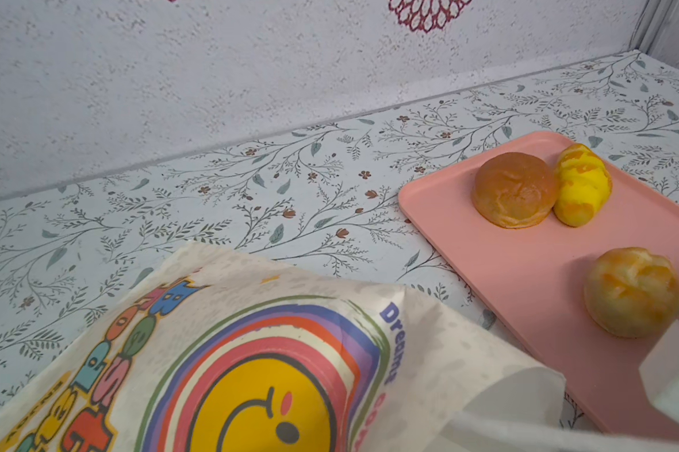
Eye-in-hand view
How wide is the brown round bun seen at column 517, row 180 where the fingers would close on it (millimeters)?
~88 millimeters
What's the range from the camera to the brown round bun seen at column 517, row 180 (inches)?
~16.6 inches
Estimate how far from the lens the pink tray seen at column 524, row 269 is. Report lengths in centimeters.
~40.3 centimeters
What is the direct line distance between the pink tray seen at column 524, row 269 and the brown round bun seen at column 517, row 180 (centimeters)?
~9.2 centimeters
